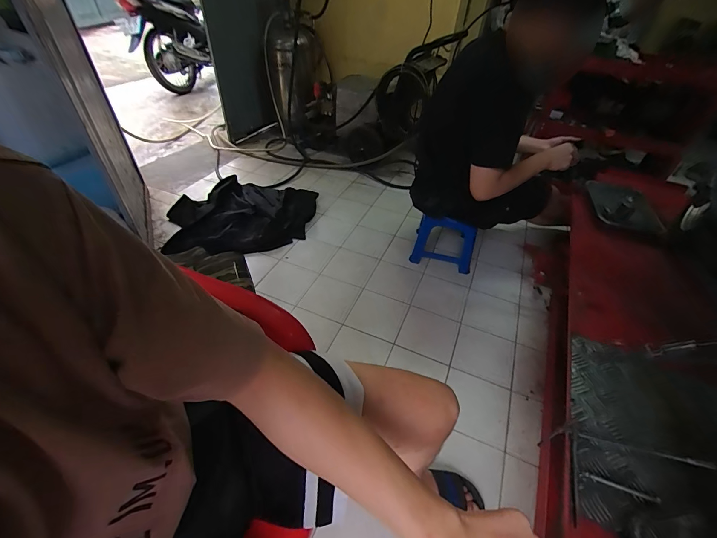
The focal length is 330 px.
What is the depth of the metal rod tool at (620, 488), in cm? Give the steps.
Edges: (581, 473), (660, 502)
True size across the view ≈ 14.6 cm
Size in pixels = sqrt((660 - 581)^2 + (502 - 473)^2) = 84 px
Depth = focal length * true size / size in pixels = 330 * 14.6 / 84 = 57.4 cm
